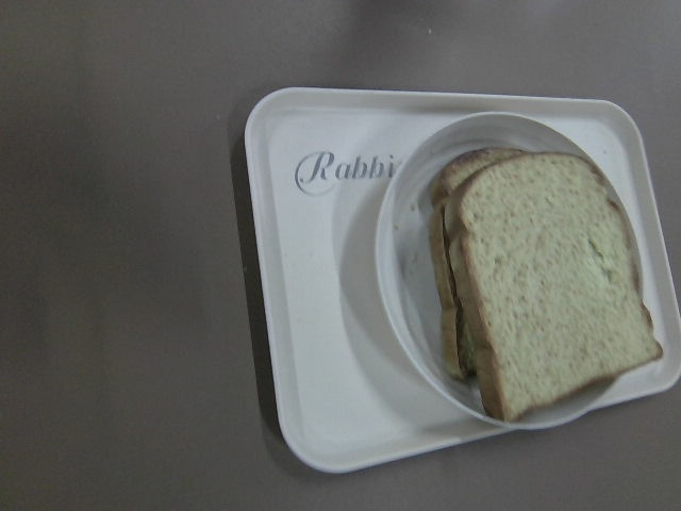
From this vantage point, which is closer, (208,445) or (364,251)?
(208,445)

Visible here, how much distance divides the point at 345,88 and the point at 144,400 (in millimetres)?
220

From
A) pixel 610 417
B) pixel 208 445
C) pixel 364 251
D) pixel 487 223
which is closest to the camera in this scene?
pixel 208 445

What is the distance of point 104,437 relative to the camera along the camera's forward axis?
0.794 feet

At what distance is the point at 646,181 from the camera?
0.391 metres

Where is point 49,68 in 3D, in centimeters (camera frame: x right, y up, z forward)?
(-15.5, 10.1, 26.2)

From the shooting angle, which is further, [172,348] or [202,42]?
[202,42]

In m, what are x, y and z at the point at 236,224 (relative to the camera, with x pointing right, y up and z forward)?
(-0.059, 0.020, 0.282)

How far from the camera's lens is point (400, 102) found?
1.076 ft

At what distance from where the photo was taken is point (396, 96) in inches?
12.77

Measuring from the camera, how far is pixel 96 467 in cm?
23.8

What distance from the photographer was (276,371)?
27.0 centimetres

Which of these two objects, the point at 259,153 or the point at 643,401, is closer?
the point at 259,153

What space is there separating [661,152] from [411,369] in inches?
11.65

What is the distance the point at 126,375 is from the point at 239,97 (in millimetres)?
168

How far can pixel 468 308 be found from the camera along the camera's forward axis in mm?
285

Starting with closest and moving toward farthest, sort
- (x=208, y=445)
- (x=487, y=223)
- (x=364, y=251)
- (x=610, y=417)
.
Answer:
(x=208, y=445), (x=487, y=223), (x=364, y=251), (x=610, y=417)

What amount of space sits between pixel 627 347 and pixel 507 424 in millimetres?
95

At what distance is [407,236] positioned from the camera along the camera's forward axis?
316 mm

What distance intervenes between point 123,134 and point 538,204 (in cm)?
24.0

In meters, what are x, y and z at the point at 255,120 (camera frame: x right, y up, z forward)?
(-0.049, 0.080, 0.288)

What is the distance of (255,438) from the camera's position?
265mm

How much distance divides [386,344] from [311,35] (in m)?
0.202
